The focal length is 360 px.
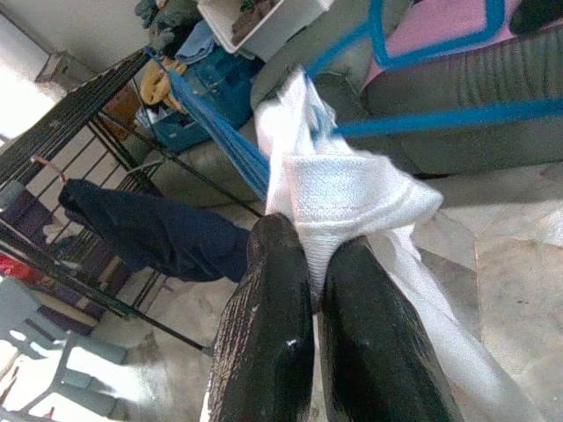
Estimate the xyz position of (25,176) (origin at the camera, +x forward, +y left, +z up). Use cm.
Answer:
(66.1, 48.0, 6.3)

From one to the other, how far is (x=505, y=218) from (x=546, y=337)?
11.90 inches

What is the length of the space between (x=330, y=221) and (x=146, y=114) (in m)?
1.452

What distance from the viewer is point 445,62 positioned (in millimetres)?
753

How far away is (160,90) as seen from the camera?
129.2 centimetres

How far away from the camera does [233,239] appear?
28.74 inches

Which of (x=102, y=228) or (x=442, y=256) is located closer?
(x=102, y=228)

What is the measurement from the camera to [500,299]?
0.800 m

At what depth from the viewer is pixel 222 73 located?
3.839ft

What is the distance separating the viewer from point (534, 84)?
709mm

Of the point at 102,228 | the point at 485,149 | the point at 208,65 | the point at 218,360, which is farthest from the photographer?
the point at 208,65

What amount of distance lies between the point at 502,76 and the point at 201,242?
694 millimetres

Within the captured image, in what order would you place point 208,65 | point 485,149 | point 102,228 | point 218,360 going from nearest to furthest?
point 218,360, point 102,228, point 485,149, point 208,65

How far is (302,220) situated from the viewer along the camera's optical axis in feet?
0.247

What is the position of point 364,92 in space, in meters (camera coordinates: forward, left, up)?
(0.890, -0.201, 0.294)

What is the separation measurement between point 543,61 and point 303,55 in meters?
0.552

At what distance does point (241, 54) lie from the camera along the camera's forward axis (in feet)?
3.958

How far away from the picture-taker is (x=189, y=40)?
127.1 centimetres

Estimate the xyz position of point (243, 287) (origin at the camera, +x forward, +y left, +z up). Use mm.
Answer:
(69, 8, -15)

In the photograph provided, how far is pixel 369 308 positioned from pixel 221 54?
1252 mm

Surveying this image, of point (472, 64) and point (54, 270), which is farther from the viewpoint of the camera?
point (54, 270)

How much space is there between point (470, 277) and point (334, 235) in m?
0.919

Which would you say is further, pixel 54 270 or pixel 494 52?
pixel 54 270
